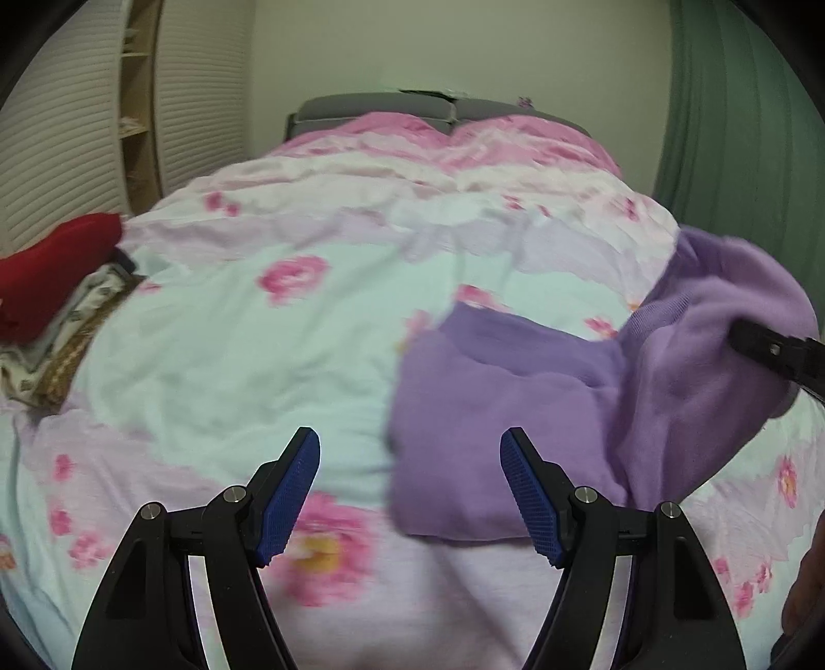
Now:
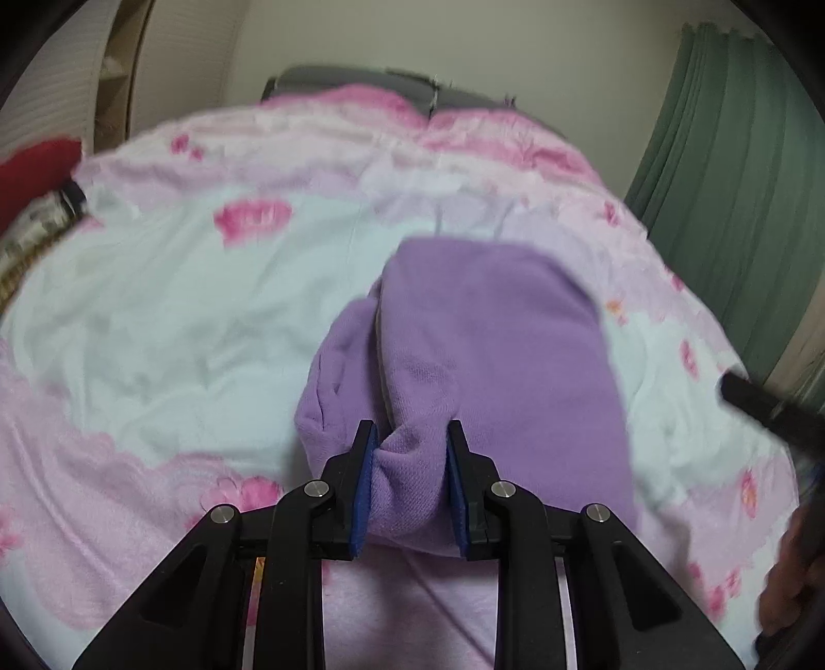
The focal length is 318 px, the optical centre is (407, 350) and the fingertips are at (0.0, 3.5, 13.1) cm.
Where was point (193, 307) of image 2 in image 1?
[252, 360]
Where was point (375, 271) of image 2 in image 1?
[407, 309]
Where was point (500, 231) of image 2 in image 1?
[523, 249]
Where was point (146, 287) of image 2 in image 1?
[209, 345]
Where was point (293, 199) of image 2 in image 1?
[328, 252]
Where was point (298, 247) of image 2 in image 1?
[337, 298]
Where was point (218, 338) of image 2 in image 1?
[276, 385]
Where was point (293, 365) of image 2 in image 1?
[343, 401]
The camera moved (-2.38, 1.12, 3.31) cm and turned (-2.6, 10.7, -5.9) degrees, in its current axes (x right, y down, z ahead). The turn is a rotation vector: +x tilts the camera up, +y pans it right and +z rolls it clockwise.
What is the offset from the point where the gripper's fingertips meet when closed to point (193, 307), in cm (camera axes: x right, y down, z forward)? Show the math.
Match in image 1: (252, 360)
Lens distortion: too large to triangulate
Depth by eye ≈ 17.0 cm
Right of the camera ≈ -13.9 cm
Down from the camera ≈ -2.8 cm
Offset = (right, down, depth) − fingertips = (-13.9, -2.8, 17.0) − (0.0, 3.5, 13.1) = (-13.9, -6.3, 3.9) cm
Between the fingers? no
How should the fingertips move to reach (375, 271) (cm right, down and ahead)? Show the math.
Match in image 1: (407, 309)
Lens distortion: small
Corrected for the turn = (407, 309) rotated by (2.6, -10.7, 5.9) degrees = (352, 291)
Parallax in x = 352 − 375 = -23 px
Pixels from centre = 352 − 407 = -55 px
Depth = (focal length × move right − pixels from centre × move ahead) ÷ parallax = (318 × (-2.38) − (-55) × 3.31) ÷ (-23) = (-756.84 − (-182.05)) ÷ (-23) = -574.79 ÷ (-23) = 25.0 cm
Right of the camera ≈ -2.6 cm
Down from the camera ≈ -6.4 cm
Offset = (right, down, depth) − fingertips = (-2.6, -6.4, 25.0) − (0.0, 3.5, 13.1) = (-2.6, -9.9, 11.9) cm
Between the fingers? no
